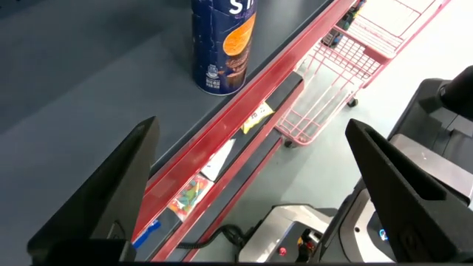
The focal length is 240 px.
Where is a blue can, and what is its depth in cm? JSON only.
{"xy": [224, 18], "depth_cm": 20.4}
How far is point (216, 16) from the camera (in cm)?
20.5
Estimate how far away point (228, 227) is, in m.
1.08
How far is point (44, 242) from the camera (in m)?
0.06
